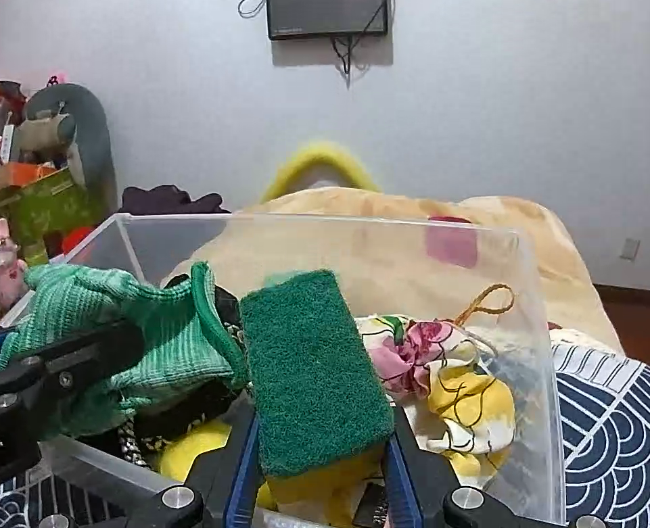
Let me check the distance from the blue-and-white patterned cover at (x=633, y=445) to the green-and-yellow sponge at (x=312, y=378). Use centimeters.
16.0 cm
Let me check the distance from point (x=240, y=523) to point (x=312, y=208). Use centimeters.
68.4 cm
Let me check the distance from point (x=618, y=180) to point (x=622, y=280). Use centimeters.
45.7 cm
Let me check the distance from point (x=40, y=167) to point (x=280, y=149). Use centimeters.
94.9 cm
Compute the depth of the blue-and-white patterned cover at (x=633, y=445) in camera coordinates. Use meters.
0.143 m
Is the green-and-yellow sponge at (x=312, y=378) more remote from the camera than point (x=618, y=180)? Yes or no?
no
